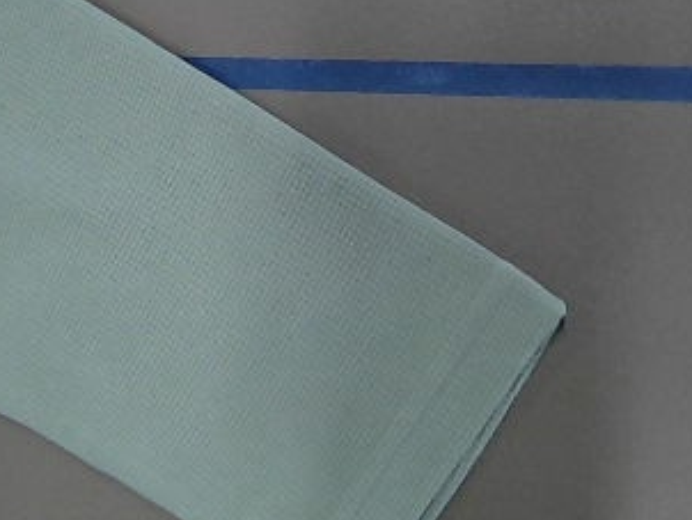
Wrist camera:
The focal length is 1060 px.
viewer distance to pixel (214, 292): 34.1 cm
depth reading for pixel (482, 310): 32.0 cm
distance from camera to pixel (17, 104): 35.5 cm
